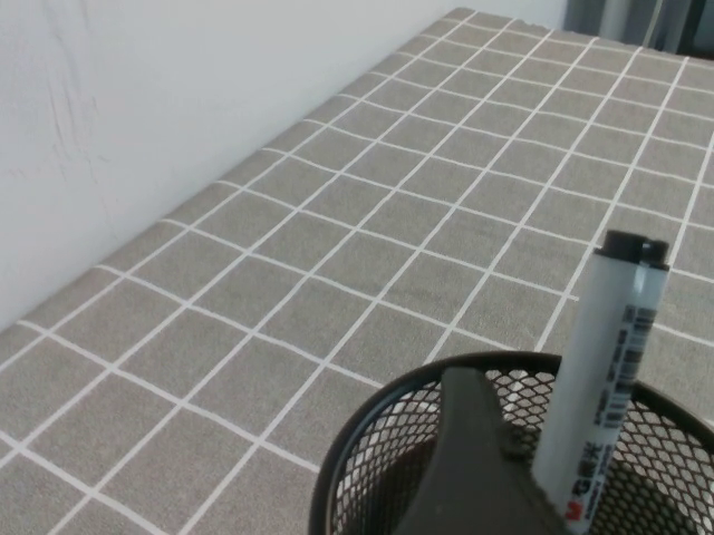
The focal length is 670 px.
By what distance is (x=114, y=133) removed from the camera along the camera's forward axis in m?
0.34

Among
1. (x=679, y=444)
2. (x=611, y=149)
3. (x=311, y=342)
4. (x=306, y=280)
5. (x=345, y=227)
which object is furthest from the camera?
(x=611, y=149)

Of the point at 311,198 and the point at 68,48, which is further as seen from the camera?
the point at 311,198

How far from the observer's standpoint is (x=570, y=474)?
146 mm

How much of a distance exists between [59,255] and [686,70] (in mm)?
478

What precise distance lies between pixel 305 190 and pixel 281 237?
0.05 meters

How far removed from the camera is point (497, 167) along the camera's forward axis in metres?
0.42

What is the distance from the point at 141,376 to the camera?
290mm

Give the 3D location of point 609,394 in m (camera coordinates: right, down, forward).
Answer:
(0.054, 0.025, 0.143)

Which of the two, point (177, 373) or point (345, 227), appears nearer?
point (177, 373)

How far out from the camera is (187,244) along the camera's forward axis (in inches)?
14.24

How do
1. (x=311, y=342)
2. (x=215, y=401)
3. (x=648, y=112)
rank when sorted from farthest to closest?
(x=648, y=112) → (x=311, y=342) → (x=215, y=401)

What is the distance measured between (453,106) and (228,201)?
0.629ft

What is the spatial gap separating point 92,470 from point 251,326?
0.303 ft

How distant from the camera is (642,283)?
138mm

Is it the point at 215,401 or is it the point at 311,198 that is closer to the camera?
the point at 215,401

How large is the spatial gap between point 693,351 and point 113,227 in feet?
0.95

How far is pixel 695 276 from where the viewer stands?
339 mm

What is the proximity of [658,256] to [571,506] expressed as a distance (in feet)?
0.18

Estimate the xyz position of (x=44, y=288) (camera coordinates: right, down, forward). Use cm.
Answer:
(-14.9, 0.6, 33.1)

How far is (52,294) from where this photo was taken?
333 mm

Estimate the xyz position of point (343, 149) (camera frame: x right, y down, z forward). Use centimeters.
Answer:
(-0.5, -8.3, 44.1)

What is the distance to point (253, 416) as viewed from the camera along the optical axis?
0.893 ft
